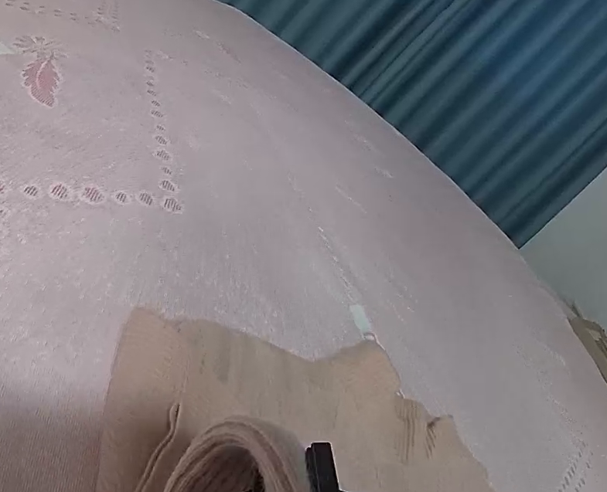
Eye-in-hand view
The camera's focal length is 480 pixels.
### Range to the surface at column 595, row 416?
Approximately 2.7 ft

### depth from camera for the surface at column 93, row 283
Approximately 0.8 ft

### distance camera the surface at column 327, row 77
Approximately 4.4 ft

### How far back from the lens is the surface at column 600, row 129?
Approximately 5.7 ft

